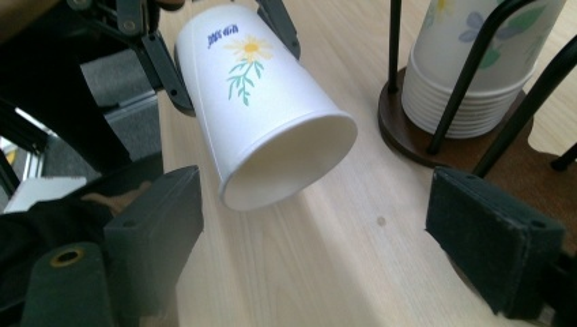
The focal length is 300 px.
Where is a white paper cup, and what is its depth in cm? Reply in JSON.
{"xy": [279, 132], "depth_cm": 9.6}
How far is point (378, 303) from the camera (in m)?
0.177
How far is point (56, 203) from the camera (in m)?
0.335
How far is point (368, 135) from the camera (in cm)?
23.9
